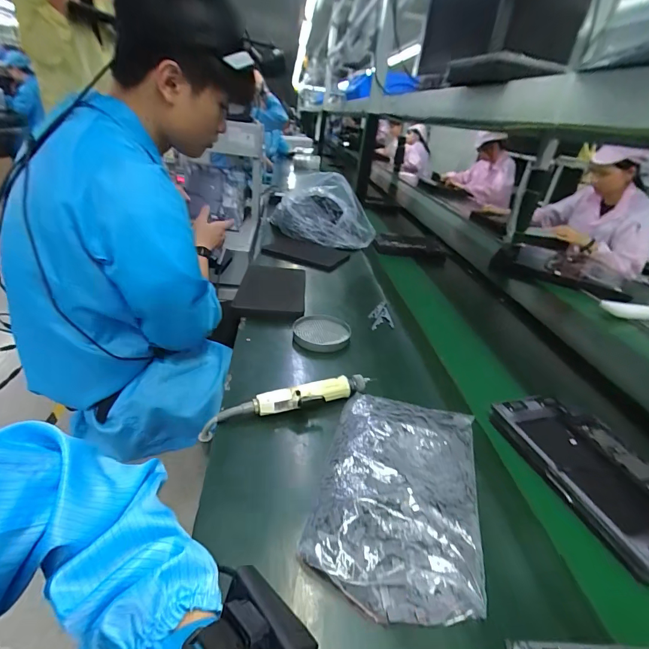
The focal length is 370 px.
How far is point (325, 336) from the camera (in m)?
0.726
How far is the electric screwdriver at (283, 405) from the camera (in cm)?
55.7
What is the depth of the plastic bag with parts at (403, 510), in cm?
44.9
